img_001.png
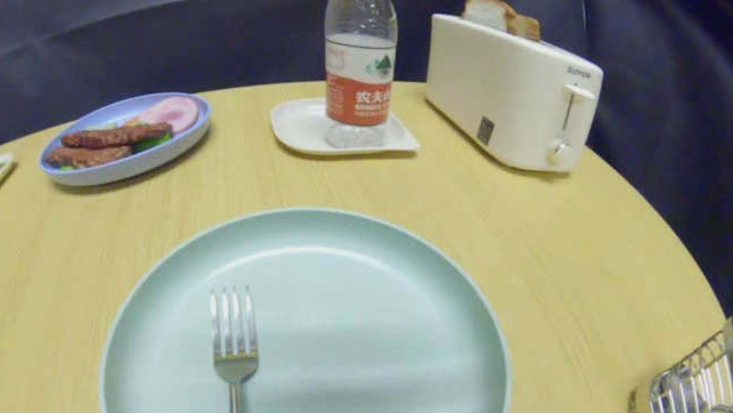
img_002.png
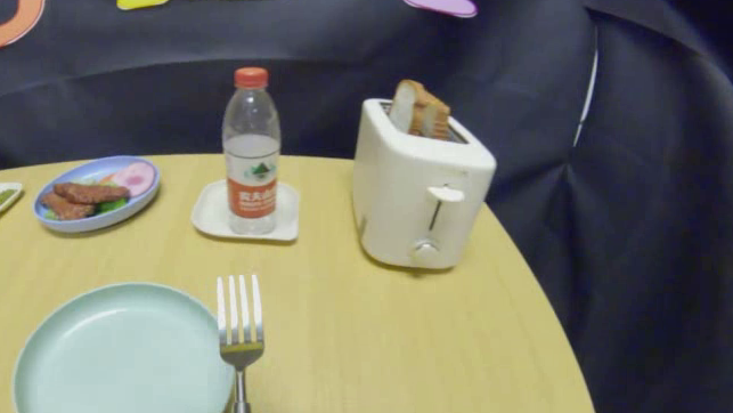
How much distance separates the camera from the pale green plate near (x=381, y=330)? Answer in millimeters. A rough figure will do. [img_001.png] 196mm.
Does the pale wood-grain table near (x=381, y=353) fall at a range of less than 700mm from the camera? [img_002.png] Yep.
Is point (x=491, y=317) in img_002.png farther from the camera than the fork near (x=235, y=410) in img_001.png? Yep.
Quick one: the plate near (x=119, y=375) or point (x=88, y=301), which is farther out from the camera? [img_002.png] Point (x=88, y=301).
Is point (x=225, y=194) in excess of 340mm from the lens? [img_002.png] Yep.
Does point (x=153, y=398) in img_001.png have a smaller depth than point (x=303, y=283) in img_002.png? Yep.
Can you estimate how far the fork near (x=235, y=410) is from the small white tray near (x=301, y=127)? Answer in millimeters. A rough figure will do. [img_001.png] 347mm.
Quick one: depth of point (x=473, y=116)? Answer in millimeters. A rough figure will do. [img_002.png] 841mm.
